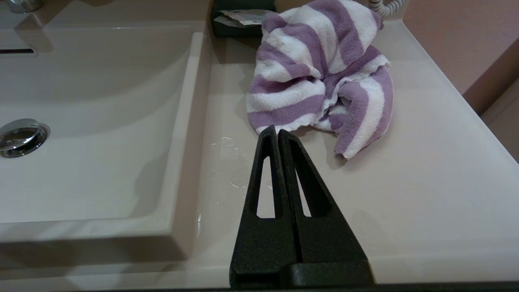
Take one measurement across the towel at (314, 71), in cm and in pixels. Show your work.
Real size ≈ 16.6 cm
Edges: (256, 59), (393, 89)
Size in pixels = sqrt((393 - 256)^2 + (89 - 59)^2) = 140 px
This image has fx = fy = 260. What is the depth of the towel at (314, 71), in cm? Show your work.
Distance = focal length * real size / size in pixels = 260 * 16.6 / 140 = 30.8 cm
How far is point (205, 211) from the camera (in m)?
0.262
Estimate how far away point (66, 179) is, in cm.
34.1
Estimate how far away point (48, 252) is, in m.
0.213
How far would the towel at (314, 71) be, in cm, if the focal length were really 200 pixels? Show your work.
Distance = focal length * real size / size in pixels = 200 * 16.6 / 140 = 23.7 cm
